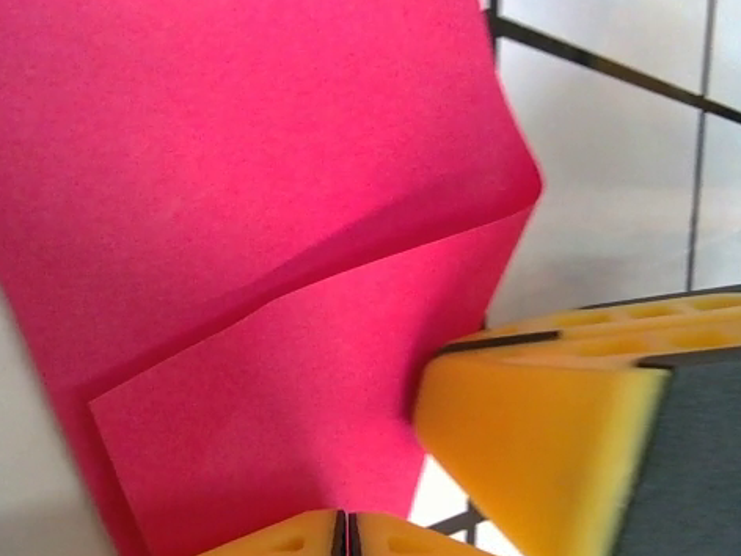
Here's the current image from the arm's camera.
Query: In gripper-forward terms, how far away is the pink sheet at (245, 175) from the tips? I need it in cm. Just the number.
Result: 2.0
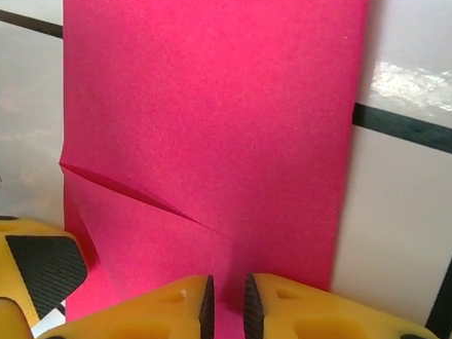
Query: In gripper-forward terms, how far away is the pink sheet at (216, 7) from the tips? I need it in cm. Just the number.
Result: 2.3
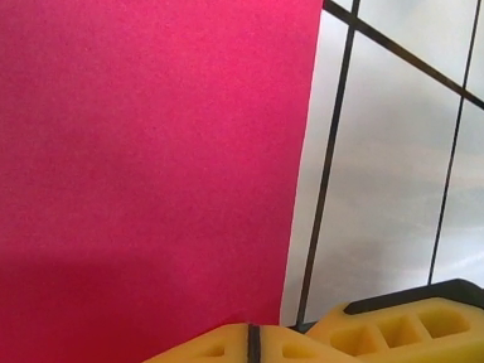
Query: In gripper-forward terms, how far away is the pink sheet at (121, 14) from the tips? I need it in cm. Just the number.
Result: 3.4
